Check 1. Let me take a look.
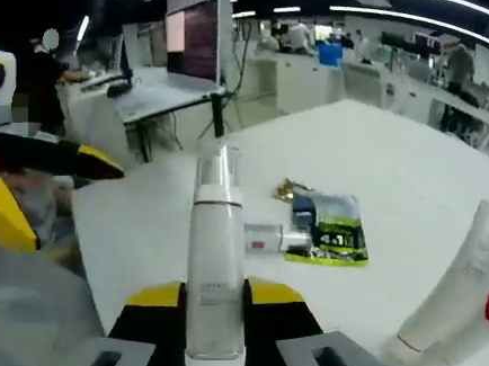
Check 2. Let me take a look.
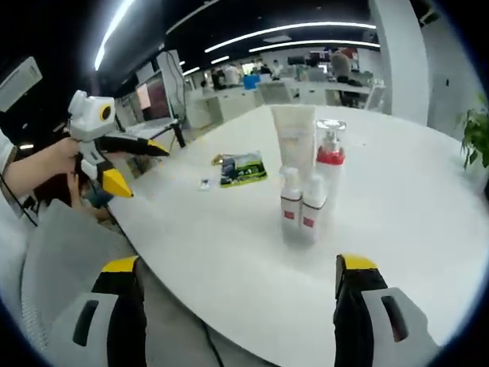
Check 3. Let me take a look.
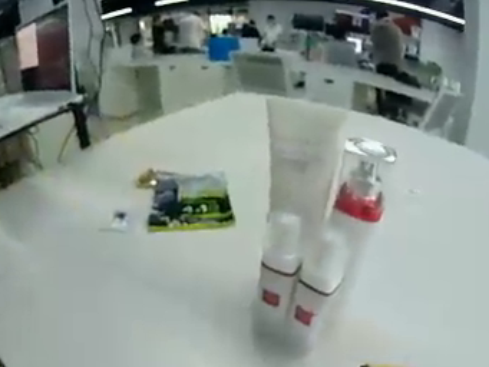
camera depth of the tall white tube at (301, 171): 23.0cm
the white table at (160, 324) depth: 25.2cm
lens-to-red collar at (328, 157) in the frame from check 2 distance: 19.5cm
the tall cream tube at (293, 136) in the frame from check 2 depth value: 21.4cm
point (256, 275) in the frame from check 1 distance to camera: 28.4cm
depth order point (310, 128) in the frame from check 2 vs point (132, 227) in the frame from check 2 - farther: point (132, 227) in the frame from check 2
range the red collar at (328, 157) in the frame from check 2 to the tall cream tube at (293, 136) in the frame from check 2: 5.4cm
